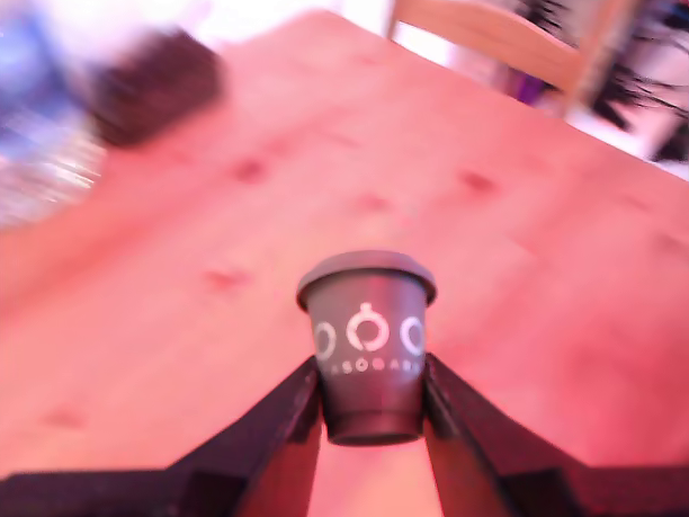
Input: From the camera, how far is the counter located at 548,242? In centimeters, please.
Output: roughly 46.7 cm
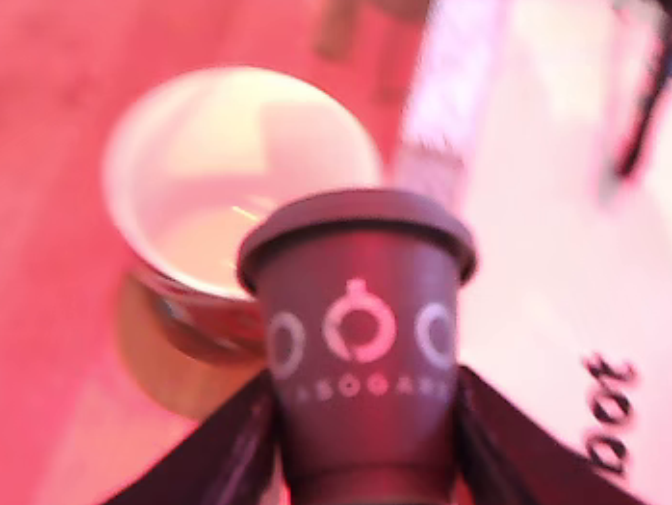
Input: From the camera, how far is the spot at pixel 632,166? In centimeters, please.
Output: roughly 37.2 cm
